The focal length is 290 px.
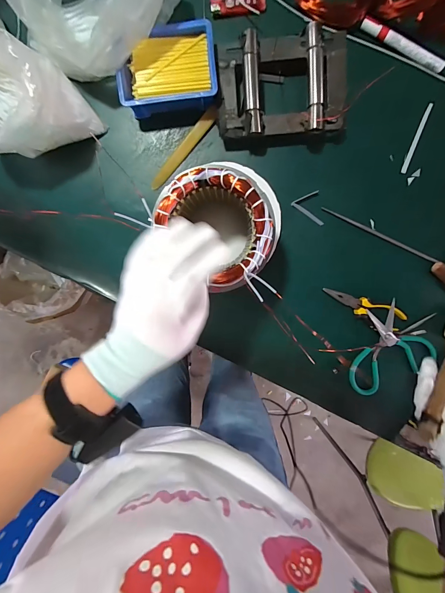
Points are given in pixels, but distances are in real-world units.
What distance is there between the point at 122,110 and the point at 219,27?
0.20 meters

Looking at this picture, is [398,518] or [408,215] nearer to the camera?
[408,215]

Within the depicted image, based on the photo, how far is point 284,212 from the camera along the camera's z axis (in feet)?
1.64

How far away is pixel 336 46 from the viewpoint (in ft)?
1.40

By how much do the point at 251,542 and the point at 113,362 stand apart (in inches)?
7.67

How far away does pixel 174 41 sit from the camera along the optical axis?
0.42m

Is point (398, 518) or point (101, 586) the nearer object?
point (101, 586)

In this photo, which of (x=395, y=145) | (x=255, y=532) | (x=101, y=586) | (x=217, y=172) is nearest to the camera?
(x=101, y=586)

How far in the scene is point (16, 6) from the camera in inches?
14.85

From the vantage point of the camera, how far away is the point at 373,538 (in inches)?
58.06

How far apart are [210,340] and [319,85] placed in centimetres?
49.7

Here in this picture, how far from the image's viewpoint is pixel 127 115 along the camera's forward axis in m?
0.48

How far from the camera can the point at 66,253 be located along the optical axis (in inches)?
20.81

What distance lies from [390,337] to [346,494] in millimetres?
1394

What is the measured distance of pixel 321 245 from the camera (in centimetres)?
50.9

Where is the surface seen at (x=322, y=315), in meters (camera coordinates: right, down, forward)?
(0.186, 0.036, 0.531)

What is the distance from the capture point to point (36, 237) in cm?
51.5

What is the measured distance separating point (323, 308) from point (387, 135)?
30.7 cm

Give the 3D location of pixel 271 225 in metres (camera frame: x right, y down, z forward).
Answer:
(0.058, -0.084, 0.341)

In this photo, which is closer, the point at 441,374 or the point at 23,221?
the point at 441,374

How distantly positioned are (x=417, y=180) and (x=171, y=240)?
462 millimetres

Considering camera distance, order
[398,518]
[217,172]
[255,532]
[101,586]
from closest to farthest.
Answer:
[101,586], [255,532], [217,172], [398,518]

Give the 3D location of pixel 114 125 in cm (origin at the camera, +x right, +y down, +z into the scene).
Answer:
(-18.3, -29.1, 48.5)
